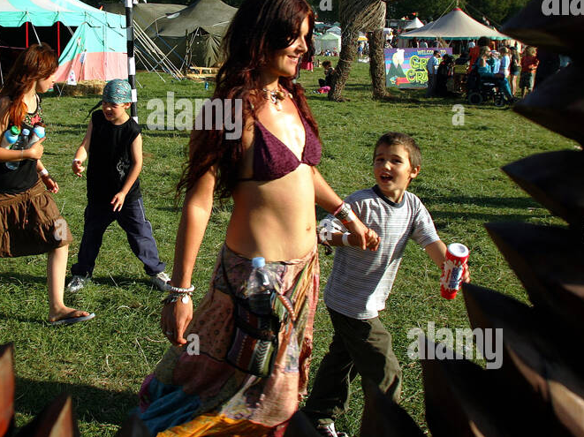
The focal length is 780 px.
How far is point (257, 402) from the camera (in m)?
2.324
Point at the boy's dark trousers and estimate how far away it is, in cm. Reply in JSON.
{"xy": [351, 361], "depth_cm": 300.4}
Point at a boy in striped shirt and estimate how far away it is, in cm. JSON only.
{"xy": [369, 283], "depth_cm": 290.6}
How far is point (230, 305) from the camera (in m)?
2.357
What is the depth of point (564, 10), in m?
1.226
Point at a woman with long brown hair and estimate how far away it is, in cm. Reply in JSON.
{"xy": [268, 222], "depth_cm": 235.2}
